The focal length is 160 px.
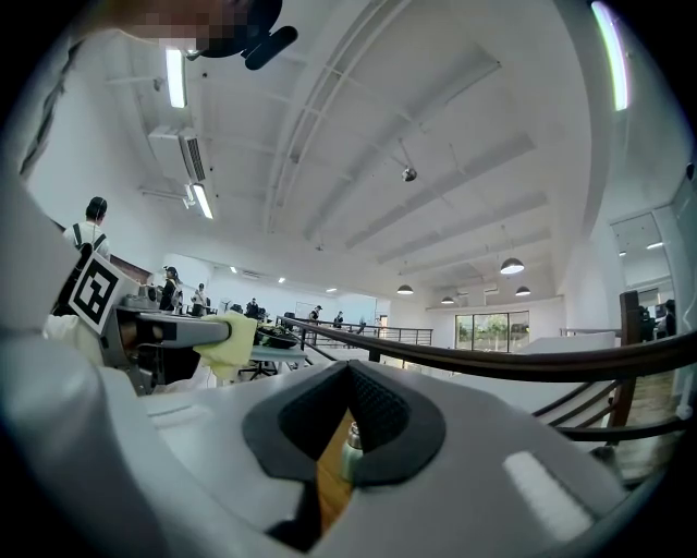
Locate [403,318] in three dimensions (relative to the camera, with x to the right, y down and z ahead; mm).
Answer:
(2229, 1549, 6144)

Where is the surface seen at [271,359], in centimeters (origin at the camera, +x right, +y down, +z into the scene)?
(-67.4, 72.3, 133.2)

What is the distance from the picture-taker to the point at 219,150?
202.4 cm

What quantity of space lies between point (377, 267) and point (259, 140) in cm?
512.3

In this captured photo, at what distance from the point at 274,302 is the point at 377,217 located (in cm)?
420.6

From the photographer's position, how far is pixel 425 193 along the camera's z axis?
3128 millimetres

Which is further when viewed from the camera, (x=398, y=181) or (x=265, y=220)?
(x=265, y=220)

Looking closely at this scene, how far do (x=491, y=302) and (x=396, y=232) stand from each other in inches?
172.82

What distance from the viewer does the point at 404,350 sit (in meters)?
0.71

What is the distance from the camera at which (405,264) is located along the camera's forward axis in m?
5.98

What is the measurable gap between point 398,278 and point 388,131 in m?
5.13

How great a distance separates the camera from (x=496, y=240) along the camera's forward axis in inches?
143.90

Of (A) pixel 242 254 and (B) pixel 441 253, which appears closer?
(A) pixel 242 254

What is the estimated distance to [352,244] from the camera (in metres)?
5.32

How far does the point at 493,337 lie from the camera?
188.09 inches

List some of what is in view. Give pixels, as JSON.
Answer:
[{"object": "bottle", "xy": [351, 450]}]

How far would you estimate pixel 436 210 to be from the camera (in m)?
3.45

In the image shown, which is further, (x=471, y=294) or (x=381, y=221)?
(x=471, y=294)
